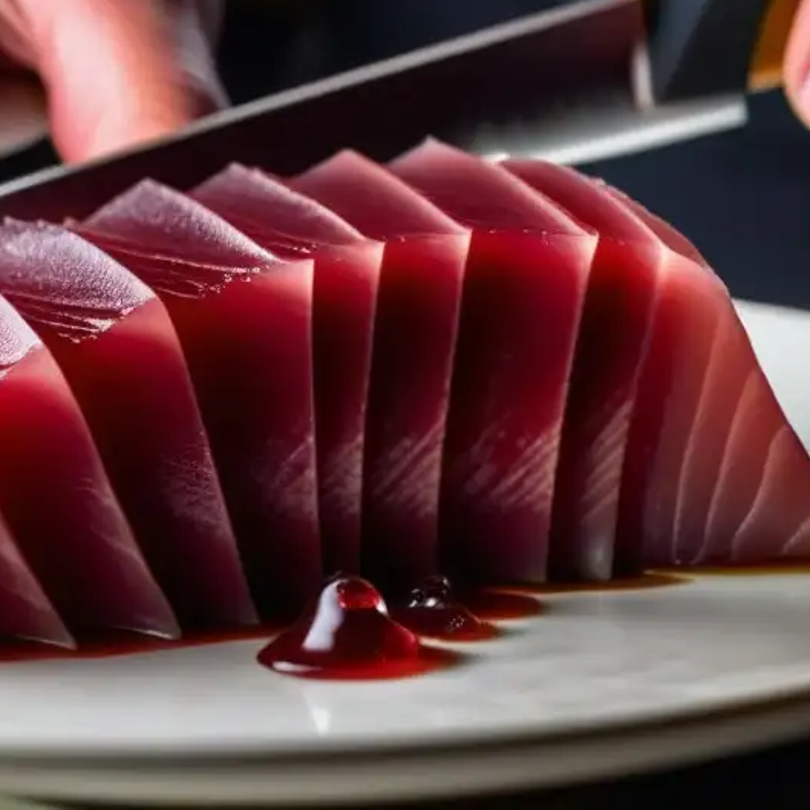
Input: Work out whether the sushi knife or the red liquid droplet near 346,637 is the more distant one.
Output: the sushi knife
